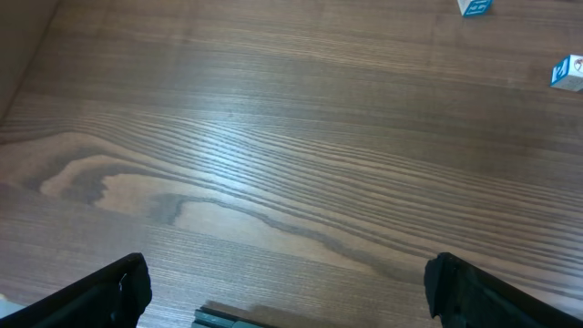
Question: how far is the cube at pixel <567, 71> in front of gripper along the direction its pointing
a: 21 inches b: 6 inches c: 12 inches
Answer: c

Question: which way to nudge the arm for the cube at pixel <567, 71>, left or right
a: right b: left
Answer: a

